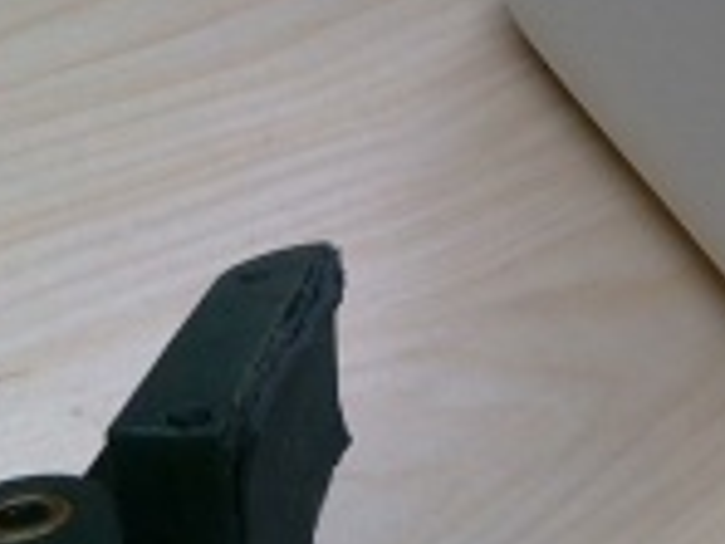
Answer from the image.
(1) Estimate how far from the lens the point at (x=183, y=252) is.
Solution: The image puts the point at (x=183, y=252) at a depth of 206mm.
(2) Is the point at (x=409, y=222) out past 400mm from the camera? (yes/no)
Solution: No.
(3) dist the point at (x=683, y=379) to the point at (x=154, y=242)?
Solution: The Euclidean distance from the point at (x=683, y=379) to the point at (x=154, y=242) measures 104mm.
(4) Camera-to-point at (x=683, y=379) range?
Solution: The distance between the lens and the point at (x=683, y=379) is 198mm.
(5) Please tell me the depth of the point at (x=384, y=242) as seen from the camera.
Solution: The point at (x=384, y=242) appears at a camera distance of 212mm.
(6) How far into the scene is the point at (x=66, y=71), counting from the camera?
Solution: Measured from the camera, the point at (x=66, y=71) is 232mm away.
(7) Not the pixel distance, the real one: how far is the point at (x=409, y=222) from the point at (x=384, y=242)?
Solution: Measured point to point, the point at (x=409, y=222) and the point at (x=384, y=242) are 7mm apart.
